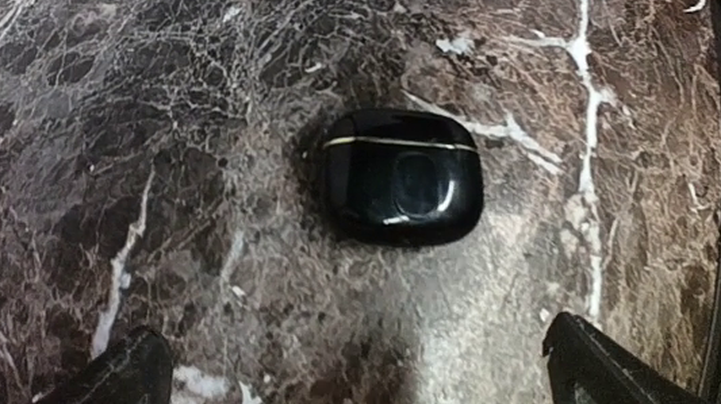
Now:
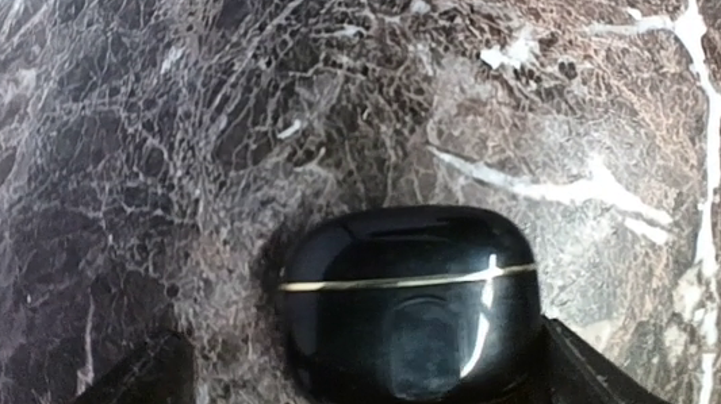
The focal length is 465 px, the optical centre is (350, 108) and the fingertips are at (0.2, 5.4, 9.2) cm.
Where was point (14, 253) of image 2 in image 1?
[83, 132]
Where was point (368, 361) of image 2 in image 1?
[383, 186]
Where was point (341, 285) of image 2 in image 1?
[368, 139]
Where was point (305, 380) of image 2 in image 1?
[338, 199]
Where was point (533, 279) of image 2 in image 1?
[478, 162]
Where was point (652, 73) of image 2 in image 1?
[549, 71]
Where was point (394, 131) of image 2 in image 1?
[380, 78]
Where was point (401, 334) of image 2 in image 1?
[403, 172]
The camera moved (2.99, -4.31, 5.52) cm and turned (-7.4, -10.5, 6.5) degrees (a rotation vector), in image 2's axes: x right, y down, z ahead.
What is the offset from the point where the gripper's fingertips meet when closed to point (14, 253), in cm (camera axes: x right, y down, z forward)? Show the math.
Match in image 1: (83, 132)
Lens distortion: too large to triangulate
Depth by eye ≈ 10.3 cm
Right of the camera ≈ -9.5 cm
Down from the camera ≈ 4.1 cm
From the fingertips = (right, down, depth) − fingertips = (-9.5, 4.1, 10.3) − (0.2, 5.4, 9.2) = (-9.7, -1.3, 1.1) cm
Between the fingers? no
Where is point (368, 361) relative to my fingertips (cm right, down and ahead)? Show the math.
Match in image 1: (383, 186)
Lens distortion: too large to triangulate
Depth by eye ≈ 7.6 cm
Right of the camera ≈ 0.3 cm
Down from the camera ≈ 4.6 cm
From the fingertips = (right, down, depth) − fingertips = (0.3, 4.6, 7.6) − (0.2, 5.4, 9.2) = (0.1, -0.8, -1.6) cm
Between the fingers? maybe
